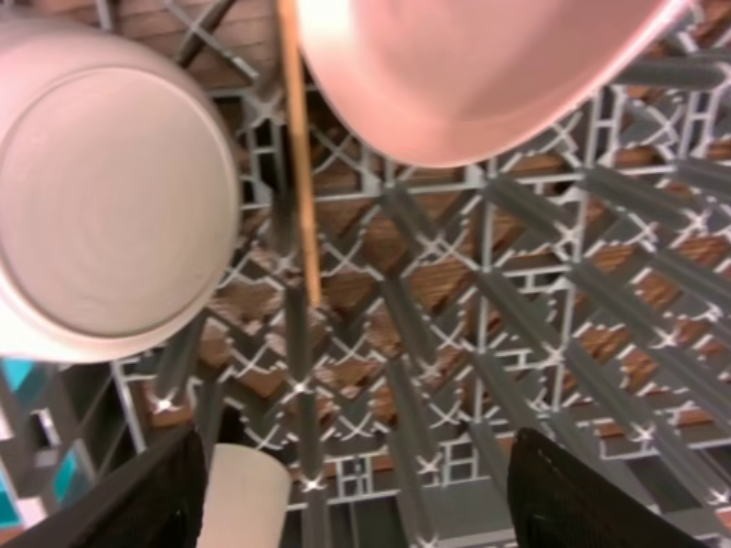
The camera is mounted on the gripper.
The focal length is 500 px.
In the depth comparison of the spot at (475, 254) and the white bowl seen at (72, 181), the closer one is the white bowl seen at (72, 181).
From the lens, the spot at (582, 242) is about 276 mm away.
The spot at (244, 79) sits 217 mm from the camera.
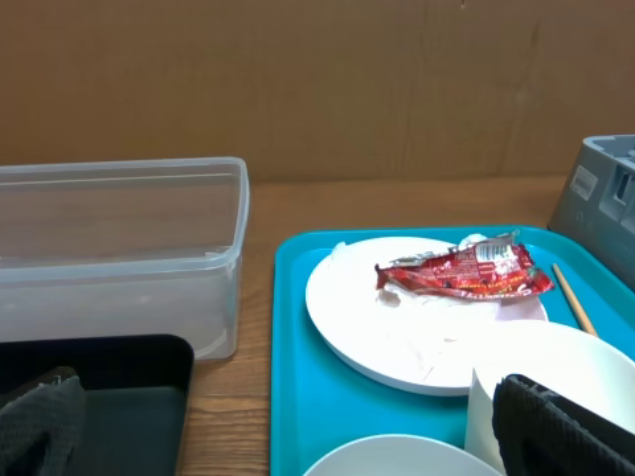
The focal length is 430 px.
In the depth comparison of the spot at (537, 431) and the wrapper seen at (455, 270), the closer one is the spot at (537, 431).
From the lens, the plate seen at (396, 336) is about 339 mm away.
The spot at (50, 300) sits 252 mm from the camera.
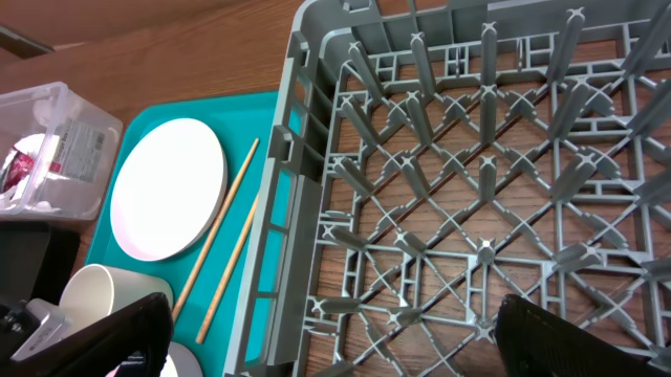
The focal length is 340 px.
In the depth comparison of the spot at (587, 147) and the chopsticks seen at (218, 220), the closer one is the spot at (587, 147).
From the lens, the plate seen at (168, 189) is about 451 mm away.
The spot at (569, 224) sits 260 mm from the camera.
